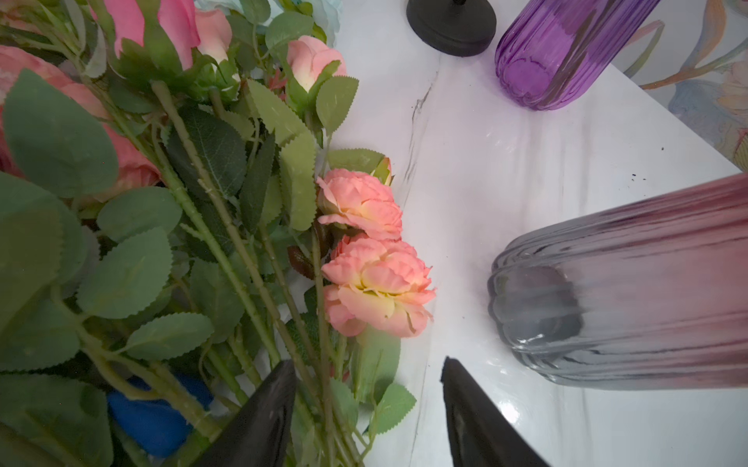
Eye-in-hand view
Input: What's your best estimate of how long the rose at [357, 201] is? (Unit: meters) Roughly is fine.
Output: 0.05 m
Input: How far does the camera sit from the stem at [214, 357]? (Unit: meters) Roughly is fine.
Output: 0.15 m
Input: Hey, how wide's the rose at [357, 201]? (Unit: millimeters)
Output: 33 mm
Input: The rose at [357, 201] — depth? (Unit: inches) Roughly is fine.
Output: 6 in
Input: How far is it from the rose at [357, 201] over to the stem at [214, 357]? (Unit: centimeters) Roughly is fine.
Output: 11 cm
